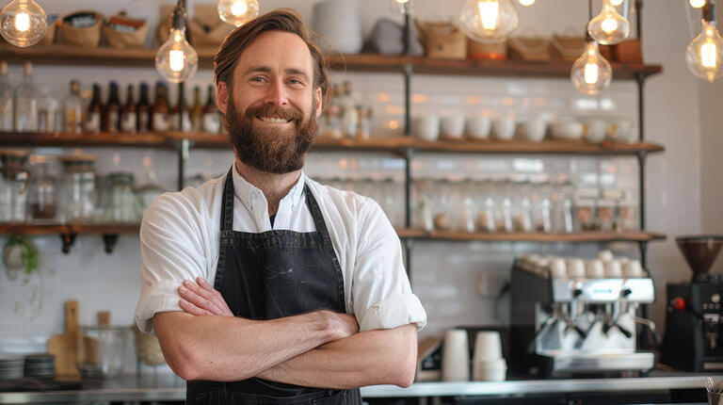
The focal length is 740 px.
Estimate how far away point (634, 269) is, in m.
3.525
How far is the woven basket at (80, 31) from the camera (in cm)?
373.8
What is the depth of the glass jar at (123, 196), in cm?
374.0
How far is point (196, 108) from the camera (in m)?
4.004
